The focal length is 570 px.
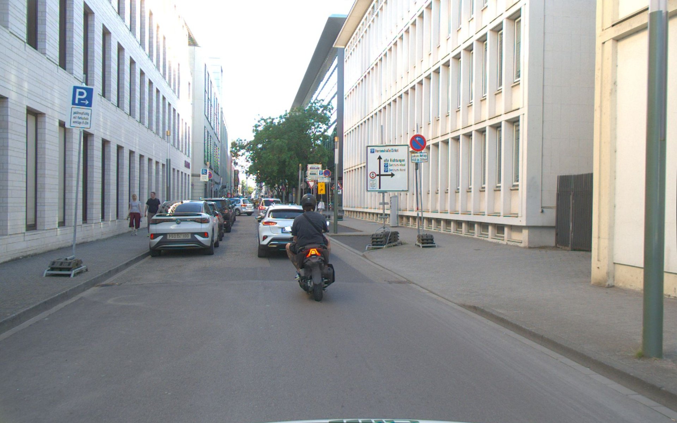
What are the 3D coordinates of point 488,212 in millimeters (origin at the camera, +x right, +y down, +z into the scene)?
(5086, 148, 20096)

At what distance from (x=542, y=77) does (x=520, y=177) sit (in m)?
2.95

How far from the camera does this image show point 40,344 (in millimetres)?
6505

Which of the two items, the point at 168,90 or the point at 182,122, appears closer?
the point at 168,90

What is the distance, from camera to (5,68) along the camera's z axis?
12866 millimetres

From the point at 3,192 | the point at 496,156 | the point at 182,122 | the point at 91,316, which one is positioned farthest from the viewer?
the point at 182,122

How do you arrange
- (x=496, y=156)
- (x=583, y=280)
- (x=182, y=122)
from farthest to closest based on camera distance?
(x=182, y=122), (x=496, y=156), (x=583, y=280)

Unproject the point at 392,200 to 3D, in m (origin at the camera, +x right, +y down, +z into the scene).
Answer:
(2.68, -0.38, 31.39)

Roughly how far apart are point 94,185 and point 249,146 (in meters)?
49.3

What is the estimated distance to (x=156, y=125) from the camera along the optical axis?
109ft

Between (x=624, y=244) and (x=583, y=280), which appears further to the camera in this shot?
(x=583, y=280)

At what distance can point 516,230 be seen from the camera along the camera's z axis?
1856 centimetres

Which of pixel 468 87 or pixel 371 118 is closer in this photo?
pixel 468 87

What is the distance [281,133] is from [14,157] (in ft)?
183

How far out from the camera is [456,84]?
78.3ft

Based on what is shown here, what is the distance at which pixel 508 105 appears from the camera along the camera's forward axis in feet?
61.6

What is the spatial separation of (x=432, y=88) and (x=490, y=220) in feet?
28.9

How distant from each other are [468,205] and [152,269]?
13022 mm

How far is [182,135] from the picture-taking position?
46.2 meters

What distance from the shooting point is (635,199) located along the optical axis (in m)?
9.51

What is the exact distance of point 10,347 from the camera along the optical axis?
21.3 feet

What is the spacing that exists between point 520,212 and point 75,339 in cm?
1401

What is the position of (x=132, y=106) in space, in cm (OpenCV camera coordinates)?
(-1013, -466, 2727)
